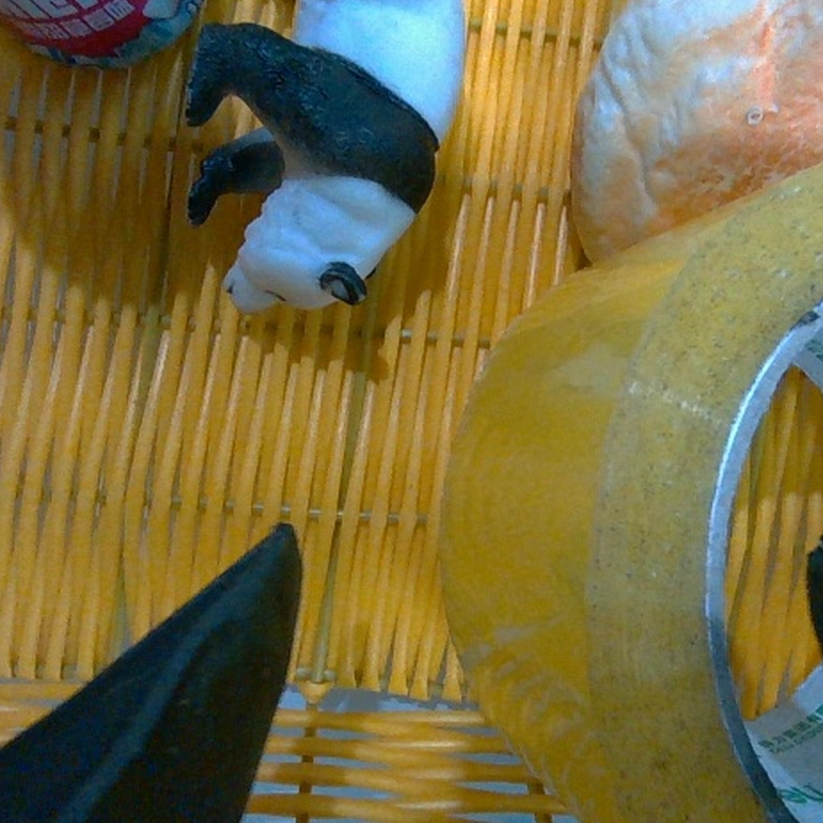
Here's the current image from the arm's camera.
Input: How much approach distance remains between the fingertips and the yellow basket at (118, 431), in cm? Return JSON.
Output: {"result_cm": 4.9}
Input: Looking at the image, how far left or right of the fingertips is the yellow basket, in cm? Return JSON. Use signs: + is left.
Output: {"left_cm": 8.6}
